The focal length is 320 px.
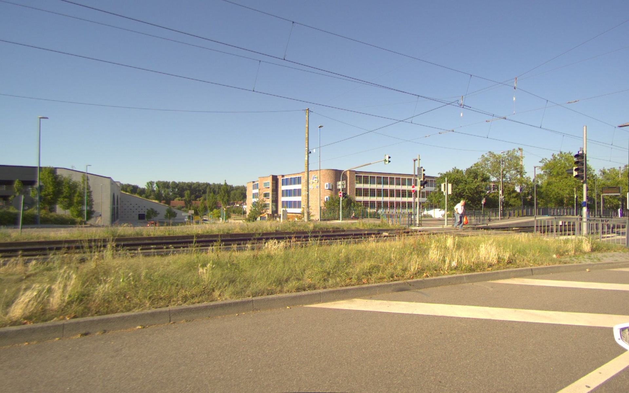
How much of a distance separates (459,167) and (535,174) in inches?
1043

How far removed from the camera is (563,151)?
66.5m

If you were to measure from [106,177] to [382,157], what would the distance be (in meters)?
75.9

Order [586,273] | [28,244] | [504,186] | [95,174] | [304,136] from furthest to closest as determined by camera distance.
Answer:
[95,174] → [504,186] → [304,136] → [28,244] → [586,273]

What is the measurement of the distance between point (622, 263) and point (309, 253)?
809 centimetres

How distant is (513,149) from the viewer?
5391cm

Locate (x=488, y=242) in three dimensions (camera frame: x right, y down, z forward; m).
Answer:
(4.27, 1.03, 8.04)

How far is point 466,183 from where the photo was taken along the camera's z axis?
155 feet

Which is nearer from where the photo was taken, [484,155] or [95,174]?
[484,155]

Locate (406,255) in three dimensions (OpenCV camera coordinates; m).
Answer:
(1.88, 1.15, 6.80)

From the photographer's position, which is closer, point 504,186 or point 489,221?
point 489,221

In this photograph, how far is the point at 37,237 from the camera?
10.4 metres

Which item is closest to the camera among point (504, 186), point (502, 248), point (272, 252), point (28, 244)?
point (272, 252)

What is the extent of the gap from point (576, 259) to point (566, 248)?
1.29m

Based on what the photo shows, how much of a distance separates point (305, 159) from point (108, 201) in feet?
220

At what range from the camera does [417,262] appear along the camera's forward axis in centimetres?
640

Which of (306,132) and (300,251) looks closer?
(300,251)

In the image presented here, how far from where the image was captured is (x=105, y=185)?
7903cm

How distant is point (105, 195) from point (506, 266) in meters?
91.2

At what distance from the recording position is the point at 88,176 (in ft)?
254

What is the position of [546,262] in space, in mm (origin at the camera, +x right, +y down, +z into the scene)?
(5117, 1370, 7190)

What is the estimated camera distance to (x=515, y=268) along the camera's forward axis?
673cm

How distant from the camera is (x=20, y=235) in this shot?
409 inches
